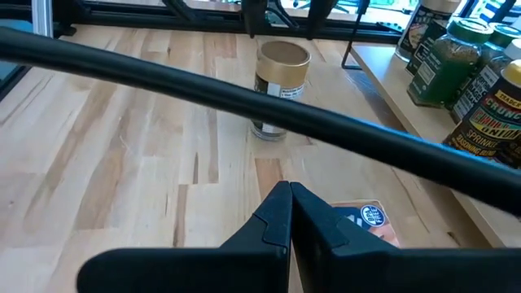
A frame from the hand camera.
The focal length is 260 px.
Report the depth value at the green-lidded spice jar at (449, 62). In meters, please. 0.324 m
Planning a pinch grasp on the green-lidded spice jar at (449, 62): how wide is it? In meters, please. 0.054 m
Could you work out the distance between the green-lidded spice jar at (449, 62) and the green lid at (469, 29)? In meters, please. 0.039 m
